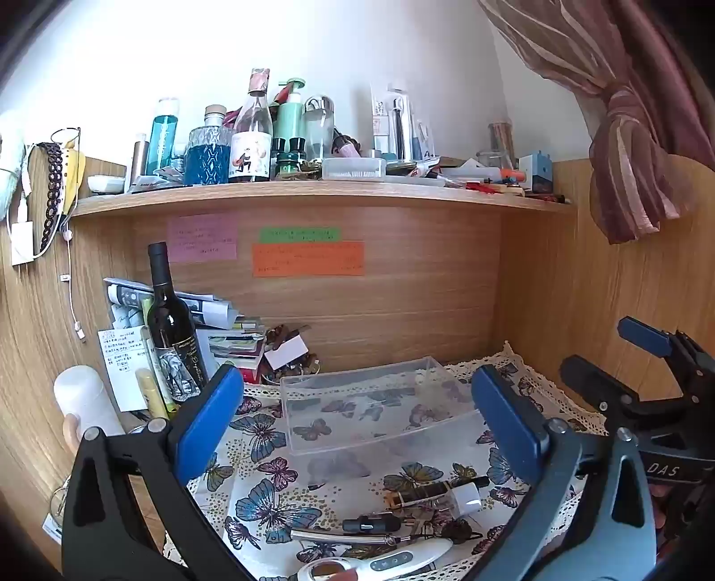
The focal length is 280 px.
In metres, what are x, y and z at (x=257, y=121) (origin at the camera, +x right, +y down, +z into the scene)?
(-0.122, -0.203, 0.272)

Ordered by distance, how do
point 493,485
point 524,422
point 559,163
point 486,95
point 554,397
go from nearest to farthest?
point 524,422 → point 493,485 → point 559,163 → point 554,397 → point 486,95

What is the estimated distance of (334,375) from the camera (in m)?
0.411

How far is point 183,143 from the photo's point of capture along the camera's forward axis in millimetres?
395

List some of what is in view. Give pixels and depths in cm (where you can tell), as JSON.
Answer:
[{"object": "knotted curtain", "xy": [635, 148]}, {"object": "crowded shelf", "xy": [313, 195], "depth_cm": 26.5}, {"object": "dark wine bottle", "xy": [172, 333], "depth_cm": 29.3}]

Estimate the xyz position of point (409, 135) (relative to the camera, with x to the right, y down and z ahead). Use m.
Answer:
(0.092, -0.274, 0.431)

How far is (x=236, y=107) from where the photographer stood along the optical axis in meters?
0.407

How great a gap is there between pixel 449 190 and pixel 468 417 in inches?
11.00

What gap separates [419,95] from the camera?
46.8cm

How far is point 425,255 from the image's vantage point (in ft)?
1.752

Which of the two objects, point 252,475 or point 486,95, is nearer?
point 252,475

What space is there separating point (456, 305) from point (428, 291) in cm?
7.9

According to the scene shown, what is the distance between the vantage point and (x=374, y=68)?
1.436 feet

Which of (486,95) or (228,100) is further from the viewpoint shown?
(486,95)

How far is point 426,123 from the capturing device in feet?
1.430

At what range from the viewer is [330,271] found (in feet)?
1.665

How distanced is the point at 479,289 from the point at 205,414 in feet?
1.955

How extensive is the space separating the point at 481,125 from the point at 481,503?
70.2 centimetres
